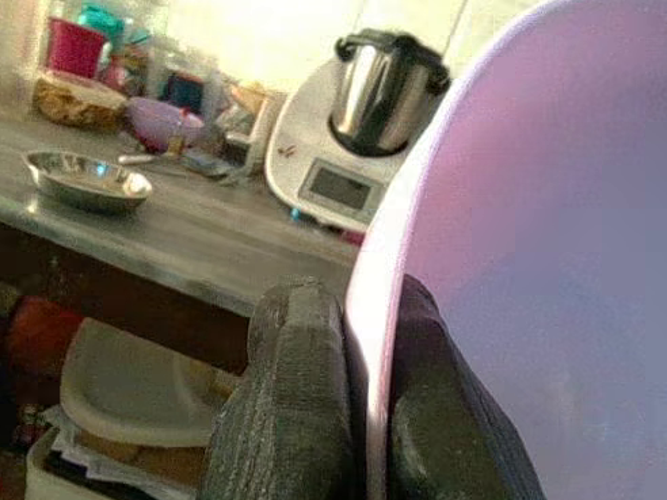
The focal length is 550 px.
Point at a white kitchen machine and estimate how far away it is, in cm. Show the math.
Location: (347, 128)
Edge pixels: (300, 210), (401, 34)
Size in pixels = √((401 − 300)² + (210 − 34)²) = 203 px
True size ≈ 31.5 cm
Depth = focal length × true size / size in pixels = 550 × 31.5 / 203 = 85.3 cm
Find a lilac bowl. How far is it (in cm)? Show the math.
Location: (155, 121)
Edge pixels: (128, 113), (195, 140)
Size in pixels = √((195 − 128)² + (140 − 113)²) = 72 px
True size ≈ 12.4 cm
Depth = focal length × true size / size in pixels = 550 × 12.4 / 72 = 94.7 cm
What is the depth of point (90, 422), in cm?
90.5
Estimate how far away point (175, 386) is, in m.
1.052
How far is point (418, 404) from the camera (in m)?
0.063
